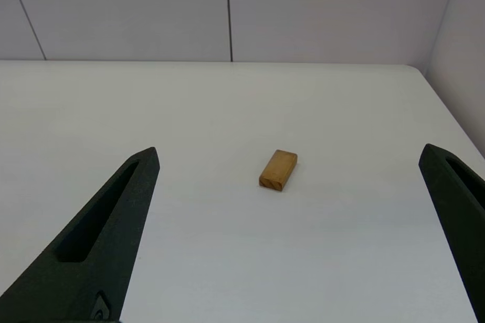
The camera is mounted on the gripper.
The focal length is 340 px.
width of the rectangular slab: 3.0 cm
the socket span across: not in the image
